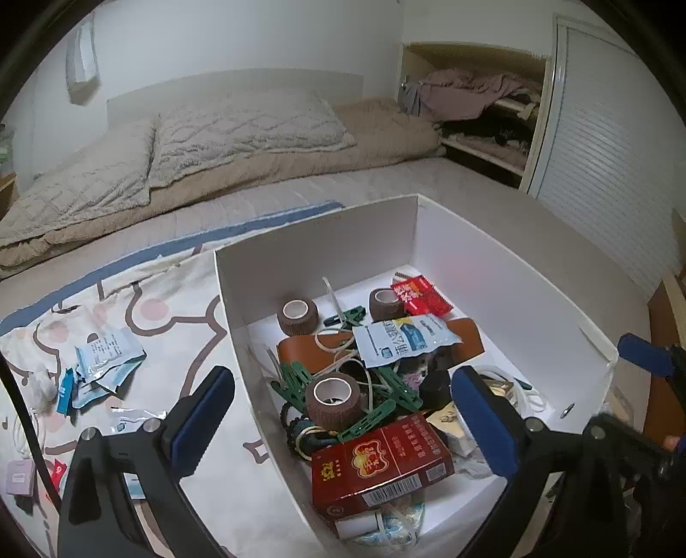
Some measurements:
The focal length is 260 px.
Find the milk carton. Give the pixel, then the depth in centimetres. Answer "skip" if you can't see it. skip
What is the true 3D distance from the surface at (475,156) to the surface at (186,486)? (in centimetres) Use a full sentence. As the crow flies, the surface at (475,156) to the surface at (186,486) is 125.2 centimetres.
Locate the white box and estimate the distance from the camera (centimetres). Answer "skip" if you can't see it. (317,241), 29.1 centimetres
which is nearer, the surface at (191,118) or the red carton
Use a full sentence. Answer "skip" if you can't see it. Looking at the surface at (191,118) and the red carton, what sits nearer the lens is the red carton.
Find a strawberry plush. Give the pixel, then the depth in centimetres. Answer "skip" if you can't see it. skip
